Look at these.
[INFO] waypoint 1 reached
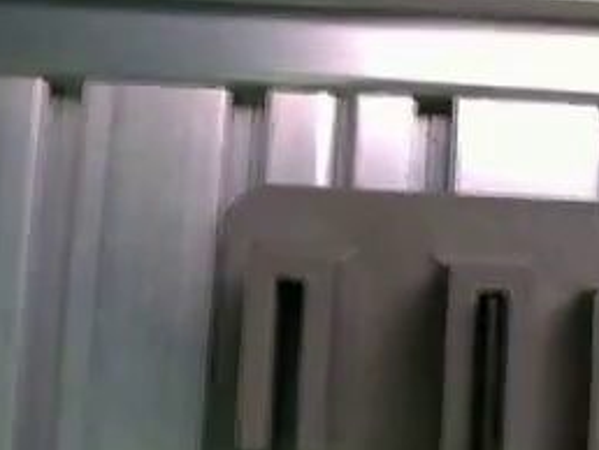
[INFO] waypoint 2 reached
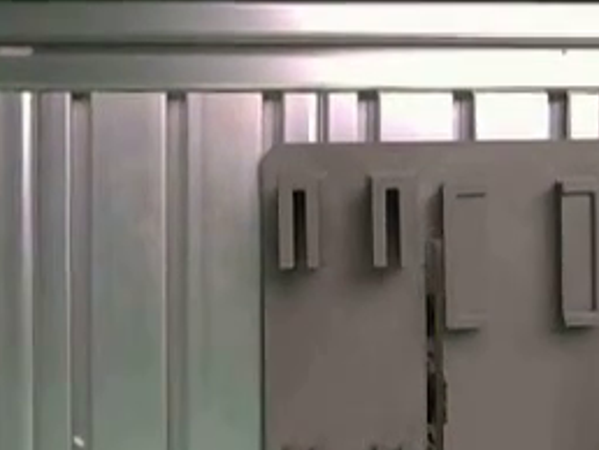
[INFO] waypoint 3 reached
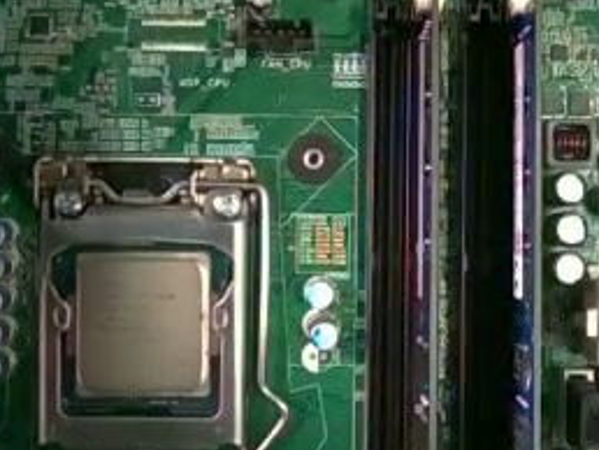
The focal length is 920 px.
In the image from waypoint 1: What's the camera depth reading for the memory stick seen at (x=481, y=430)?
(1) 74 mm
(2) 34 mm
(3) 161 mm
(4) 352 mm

3

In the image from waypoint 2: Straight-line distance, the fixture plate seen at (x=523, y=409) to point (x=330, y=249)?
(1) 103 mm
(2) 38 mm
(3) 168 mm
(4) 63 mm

1

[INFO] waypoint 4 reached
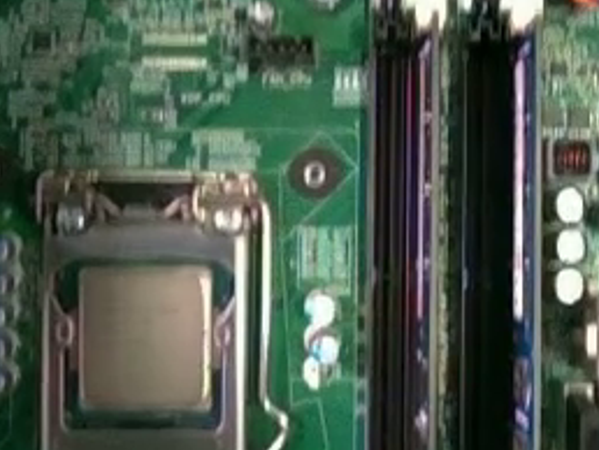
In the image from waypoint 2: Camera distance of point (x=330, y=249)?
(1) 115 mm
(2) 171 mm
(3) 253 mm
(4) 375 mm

4

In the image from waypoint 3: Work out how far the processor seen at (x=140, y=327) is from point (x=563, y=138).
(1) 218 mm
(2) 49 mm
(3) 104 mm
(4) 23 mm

3

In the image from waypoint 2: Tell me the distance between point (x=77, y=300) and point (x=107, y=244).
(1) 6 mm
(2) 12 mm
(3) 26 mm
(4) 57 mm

3

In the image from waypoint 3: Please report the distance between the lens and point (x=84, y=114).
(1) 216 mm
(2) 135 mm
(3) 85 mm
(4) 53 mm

1

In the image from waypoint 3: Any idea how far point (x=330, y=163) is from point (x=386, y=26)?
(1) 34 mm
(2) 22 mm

1

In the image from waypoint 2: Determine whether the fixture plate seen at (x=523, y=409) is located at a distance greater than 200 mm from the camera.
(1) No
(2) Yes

2

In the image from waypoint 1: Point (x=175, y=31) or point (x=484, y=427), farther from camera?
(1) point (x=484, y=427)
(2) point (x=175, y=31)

2

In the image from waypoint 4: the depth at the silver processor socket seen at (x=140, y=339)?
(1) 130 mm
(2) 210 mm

2

